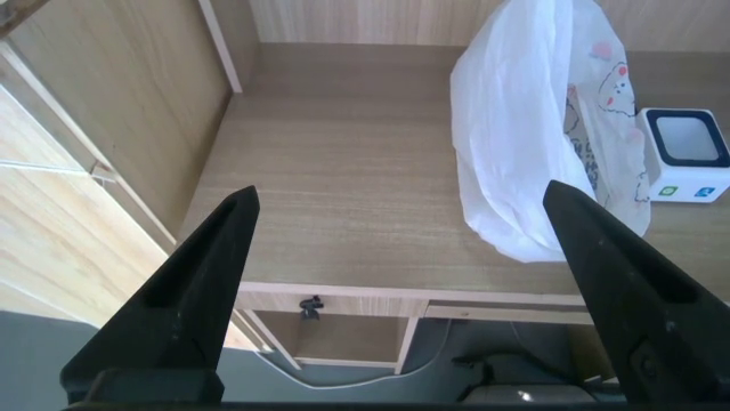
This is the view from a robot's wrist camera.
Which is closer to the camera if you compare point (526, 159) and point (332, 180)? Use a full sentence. The nearer to the camera, of point (526, 159) and point (332, 180), is point (526, 159).
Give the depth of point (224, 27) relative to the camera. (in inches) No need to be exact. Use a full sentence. The camera sees point (224, 27) at a depth of 20 in.
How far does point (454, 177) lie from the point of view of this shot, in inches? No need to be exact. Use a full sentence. Point (454, 177) appears at a camera distance of 19 in.
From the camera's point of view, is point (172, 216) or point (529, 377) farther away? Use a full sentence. Between point (529, 377) and point (172, 216), the one lying at greater depth is point (529, 377).
